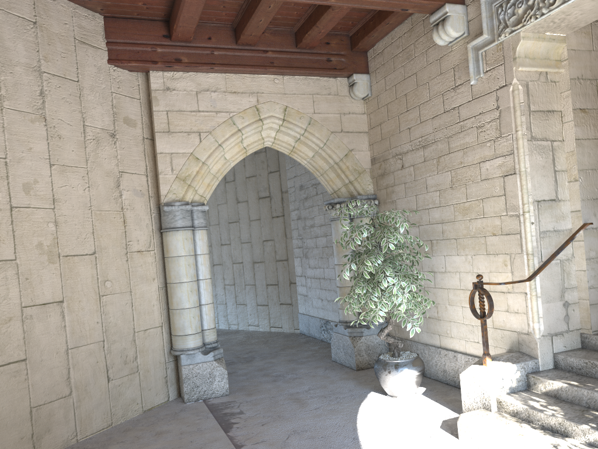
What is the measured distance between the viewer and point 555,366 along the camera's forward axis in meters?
3.48

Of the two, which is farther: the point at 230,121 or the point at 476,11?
the point at 230,121

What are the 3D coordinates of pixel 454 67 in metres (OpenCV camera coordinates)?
(1.20, -1.39, 3.99)

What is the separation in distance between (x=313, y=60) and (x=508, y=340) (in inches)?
122

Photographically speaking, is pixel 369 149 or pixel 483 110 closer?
pixel 483 110

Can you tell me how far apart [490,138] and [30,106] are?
10.7 feet

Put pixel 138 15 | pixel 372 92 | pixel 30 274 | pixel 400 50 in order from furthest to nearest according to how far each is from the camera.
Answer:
pixel 372 92
pixel 400 50
pixel 138 15
pixel 30 274

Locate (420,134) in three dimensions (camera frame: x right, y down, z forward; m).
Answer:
(1.05, -0.98, 4.48)

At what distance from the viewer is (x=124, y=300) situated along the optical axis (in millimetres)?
4274

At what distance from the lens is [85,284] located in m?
3.95

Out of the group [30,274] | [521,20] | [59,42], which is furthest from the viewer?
[59,42]

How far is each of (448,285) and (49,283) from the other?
307 cm

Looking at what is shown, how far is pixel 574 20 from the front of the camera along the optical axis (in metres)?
3.26

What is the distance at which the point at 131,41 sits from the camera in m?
4.39

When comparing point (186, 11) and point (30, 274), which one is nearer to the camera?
point (30, 274)

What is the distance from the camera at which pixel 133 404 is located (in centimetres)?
427

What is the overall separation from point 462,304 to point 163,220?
264 cm

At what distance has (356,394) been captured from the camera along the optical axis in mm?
4345

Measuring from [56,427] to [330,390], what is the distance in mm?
2161

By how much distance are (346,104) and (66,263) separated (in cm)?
305

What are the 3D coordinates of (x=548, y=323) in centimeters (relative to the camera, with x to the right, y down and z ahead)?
(168, 50, 348)

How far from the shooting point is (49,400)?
3602mm

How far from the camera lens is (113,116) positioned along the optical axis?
4321 millimetres
